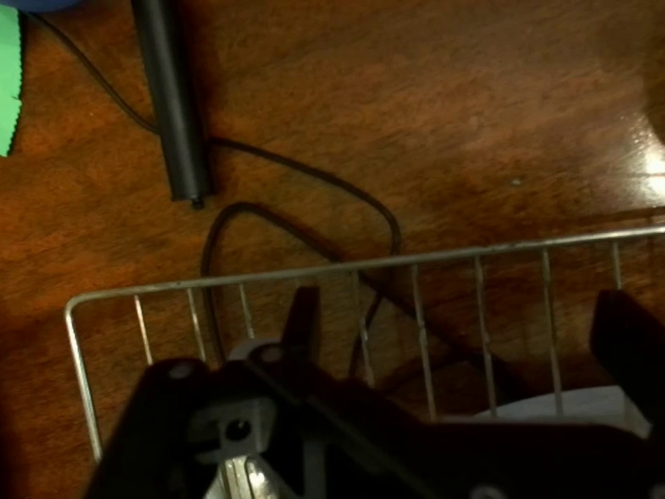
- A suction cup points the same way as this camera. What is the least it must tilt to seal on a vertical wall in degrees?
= 75
